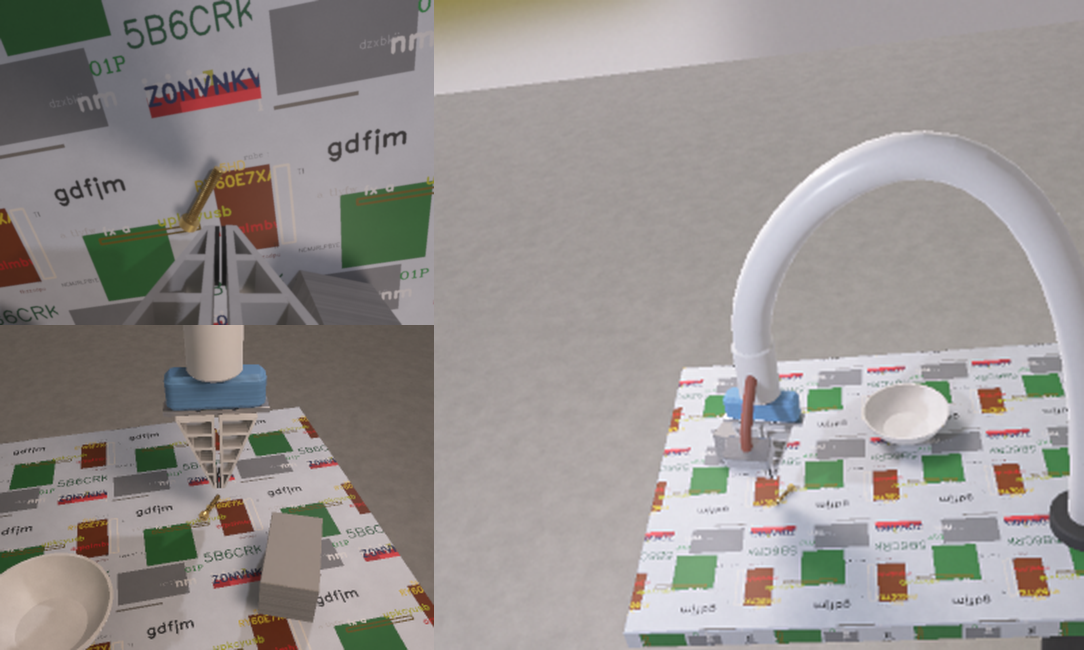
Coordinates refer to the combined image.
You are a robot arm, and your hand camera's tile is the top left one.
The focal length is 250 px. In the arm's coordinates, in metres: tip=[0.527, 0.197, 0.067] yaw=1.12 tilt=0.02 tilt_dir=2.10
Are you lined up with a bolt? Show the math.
Bolt: at (191, 218)
Spot straight below the gripper: (219, 197)
Gap right in the picture ≈ -0.016 m
Gap up in the picture ≈ -0.009 m
Picture right, in the arm's axes = (cos(yaw), sin(yaw)) = (cos(1.12), sin(1.12)) = (0.436, 0.900)
Picture up, in the arm's axes = (-sin(yaw), cos(yaw)) = (-0.900, 0.436)
Move = gap right · picture right + gap up · picture up = -0.016 · (0.436, 0.900) + (-0.009) · (-0.900, 0.436) = (0.001, -0.018) m
New position = tip + move = (0.527, 0.197) + (0.001, -0.018) = (0.528, 0.179) m
Length of the move = √(0.001² + (-0.018)²) = 0.018 m
Lined up (within 0.02 m)? 0.018 < 0.02, so yes
